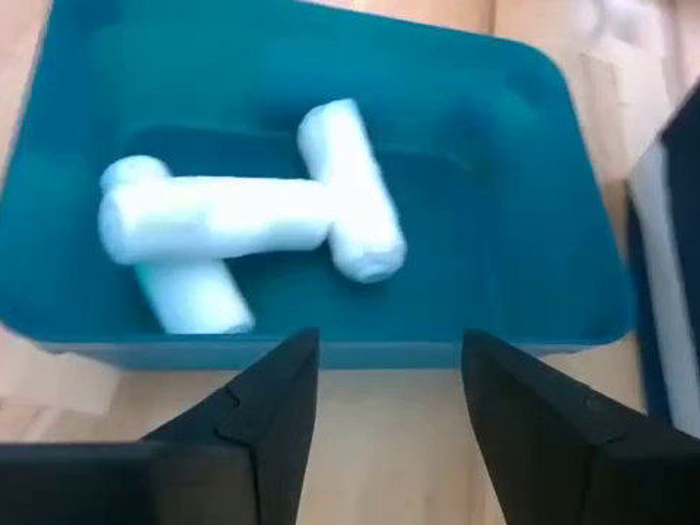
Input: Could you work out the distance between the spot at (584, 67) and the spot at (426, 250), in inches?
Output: 7.8
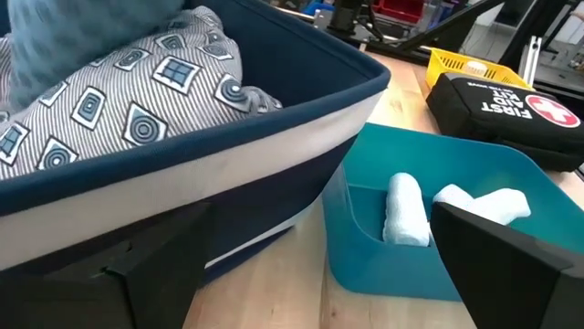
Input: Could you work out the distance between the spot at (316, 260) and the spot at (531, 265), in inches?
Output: 6.3
